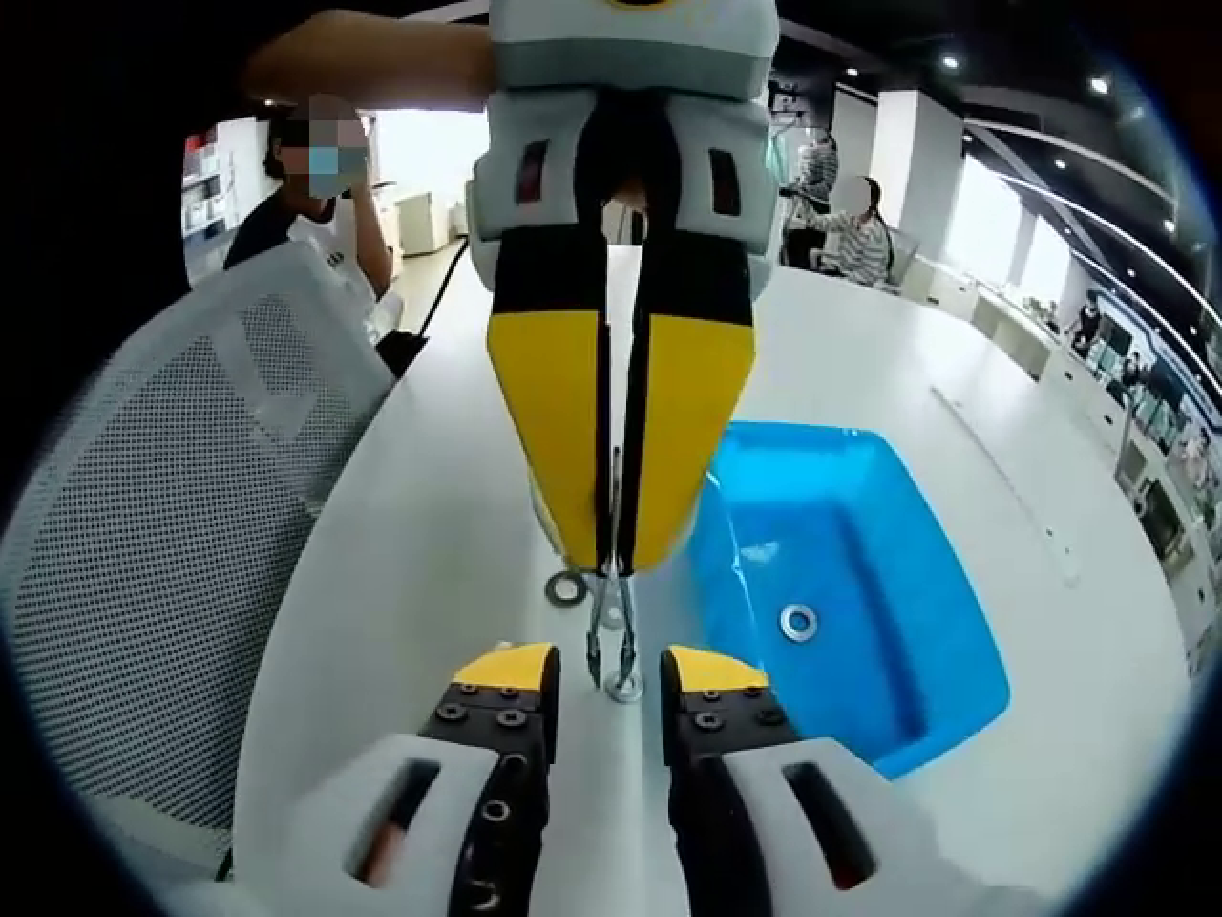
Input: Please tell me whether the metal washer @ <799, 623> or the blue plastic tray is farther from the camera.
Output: the blue plastic tray
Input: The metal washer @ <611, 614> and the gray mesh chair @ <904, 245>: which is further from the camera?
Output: the gray mesh chair
